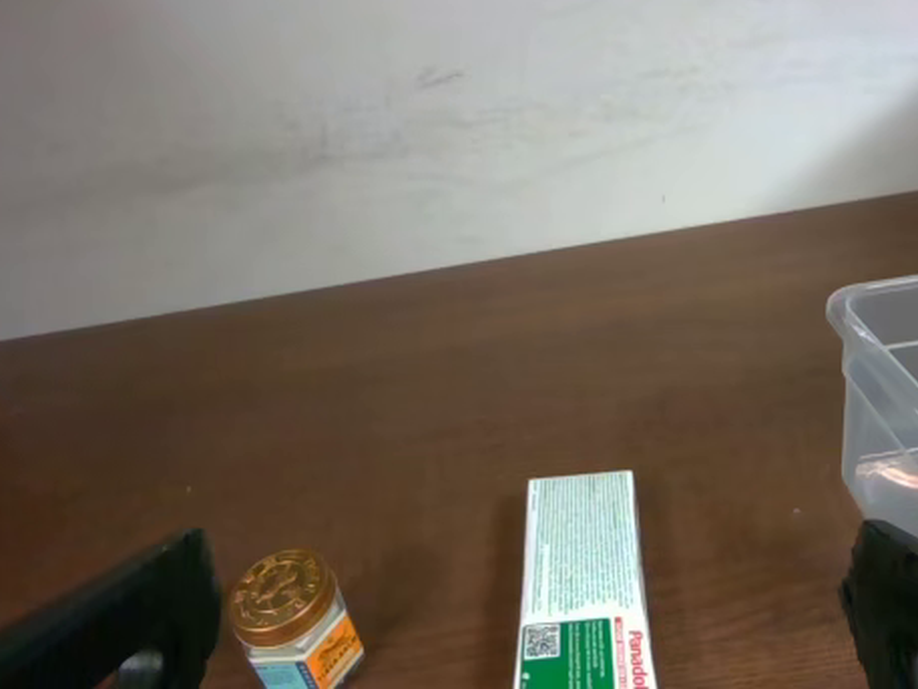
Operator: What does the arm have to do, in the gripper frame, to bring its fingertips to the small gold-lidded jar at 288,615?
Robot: left by 9.2cm, down by 12.7cm and forward by 9.7cm
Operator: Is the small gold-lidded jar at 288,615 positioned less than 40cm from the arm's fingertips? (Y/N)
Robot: Y
